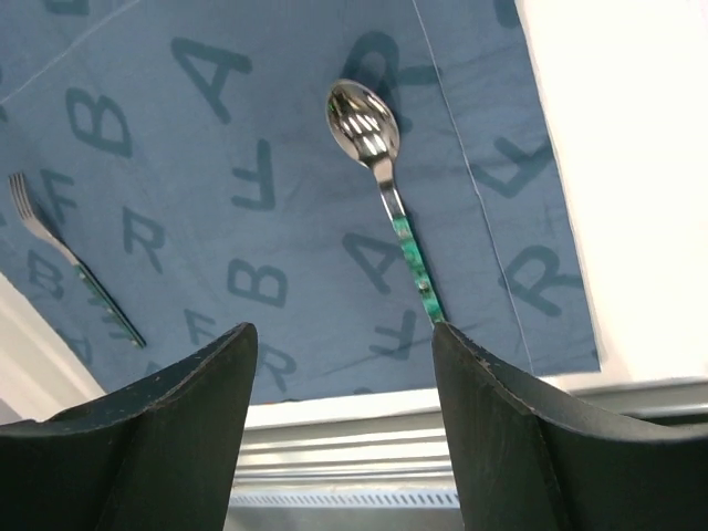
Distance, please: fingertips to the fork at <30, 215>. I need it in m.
0.418 meters.
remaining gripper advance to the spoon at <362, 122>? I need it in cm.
15.3 centimeters.
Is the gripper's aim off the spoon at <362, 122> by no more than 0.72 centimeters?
No.
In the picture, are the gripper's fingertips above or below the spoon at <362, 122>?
Below.
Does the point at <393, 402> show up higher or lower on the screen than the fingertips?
Lower.
